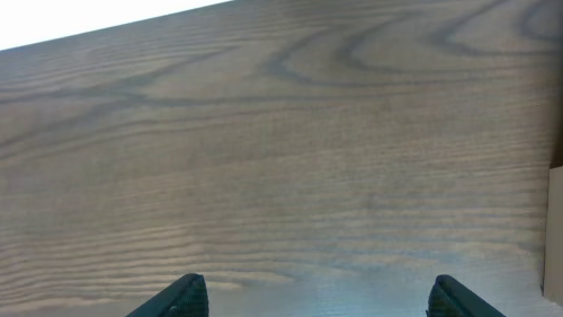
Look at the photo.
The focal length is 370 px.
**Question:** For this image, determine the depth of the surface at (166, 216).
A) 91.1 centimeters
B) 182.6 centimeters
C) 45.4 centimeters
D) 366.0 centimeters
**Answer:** C

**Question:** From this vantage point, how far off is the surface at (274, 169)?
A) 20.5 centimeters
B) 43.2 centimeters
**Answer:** B

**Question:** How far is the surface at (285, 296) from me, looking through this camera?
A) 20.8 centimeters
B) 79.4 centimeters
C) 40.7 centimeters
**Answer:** C

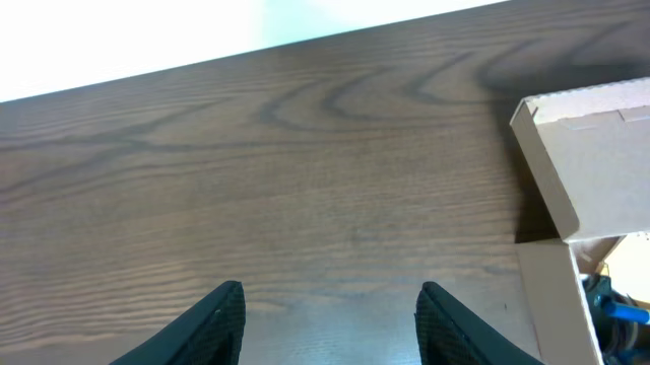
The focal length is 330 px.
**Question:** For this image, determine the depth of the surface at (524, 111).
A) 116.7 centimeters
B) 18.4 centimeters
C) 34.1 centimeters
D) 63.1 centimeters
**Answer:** C

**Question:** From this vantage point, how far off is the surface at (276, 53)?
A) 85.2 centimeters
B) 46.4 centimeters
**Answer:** B

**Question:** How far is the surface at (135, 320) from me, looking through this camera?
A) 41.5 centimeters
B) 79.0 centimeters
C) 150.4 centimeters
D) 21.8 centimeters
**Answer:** A

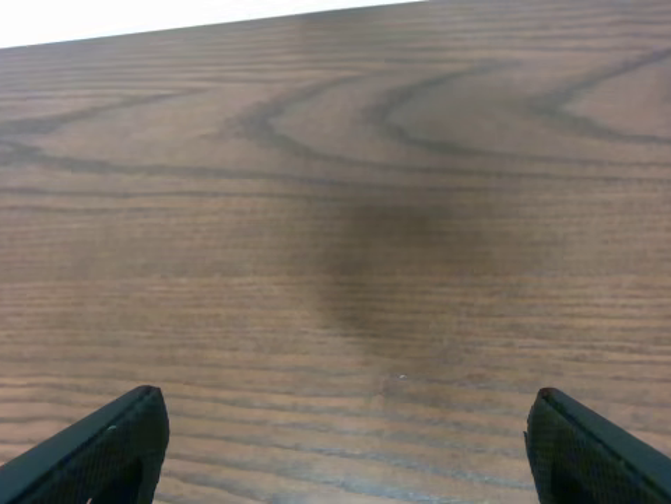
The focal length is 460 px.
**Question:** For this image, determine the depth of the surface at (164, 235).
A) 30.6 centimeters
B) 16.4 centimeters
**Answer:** A

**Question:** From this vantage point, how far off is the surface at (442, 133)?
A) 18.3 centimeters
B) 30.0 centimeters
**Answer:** B

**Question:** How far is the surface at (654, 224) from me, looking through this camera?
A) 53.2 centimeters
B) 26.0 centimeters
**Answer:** B

